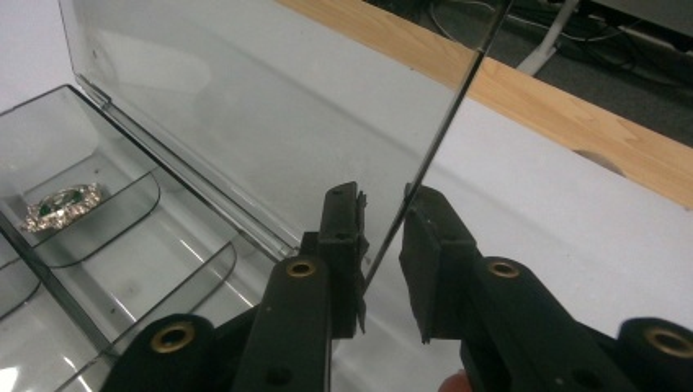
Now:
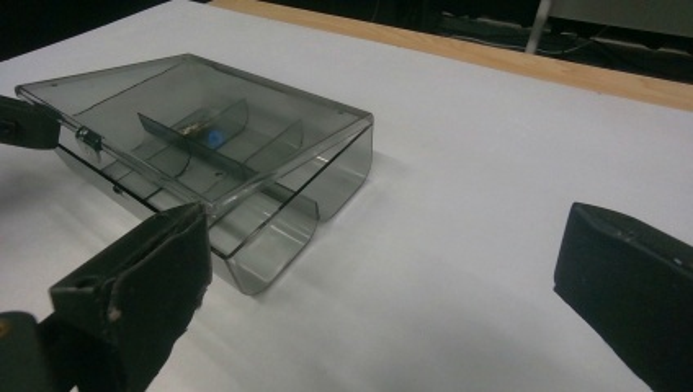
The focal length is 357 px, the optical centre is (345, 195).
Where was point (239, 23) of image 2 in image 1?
out of view
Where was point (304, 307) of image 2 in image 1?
out of view
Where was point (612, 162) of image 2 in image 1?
out of view
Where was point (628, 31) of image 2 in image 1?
[660, 27]
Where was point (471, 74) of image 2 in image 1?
[506, 140]
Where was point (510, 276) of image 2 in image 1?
out of view
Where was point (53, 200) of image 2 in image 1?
out of view
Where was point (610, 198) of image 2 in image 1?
out of view
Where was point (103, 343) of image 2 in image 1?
on the gripper
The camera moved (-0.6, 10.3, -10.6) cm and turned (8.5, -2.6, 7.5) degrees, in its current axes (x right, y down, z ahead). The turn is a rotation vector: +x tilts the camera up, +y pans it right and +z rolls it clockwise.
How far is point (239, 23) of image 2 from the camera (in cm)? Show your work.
In image 1: out of view, so can't triangulate
Depth by eye ≈ 47.4 cm
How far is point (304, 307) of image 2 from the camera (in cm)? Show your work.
In image 1: out of view, so can't triangulate
Depth by eye ≈ 18.5 cm
